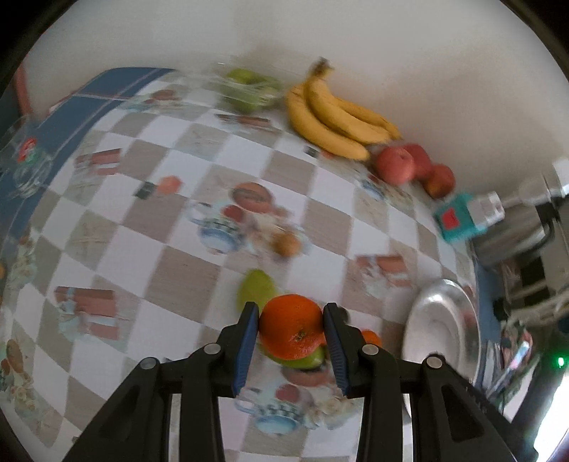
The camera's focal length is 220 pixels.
the spot at x=377, y=114 z-depth: 31 centimetres.
the spot at x=171, y=355 z-depth: 16 centimetres.
nearest pick (the spot at x=160, y=285, the spot at x=457, y=353): The spot at x=160, y=285.
the spot at x=145, y=217 vs the spot at x=317, y=214 farther: The spot at x=317, y=214.
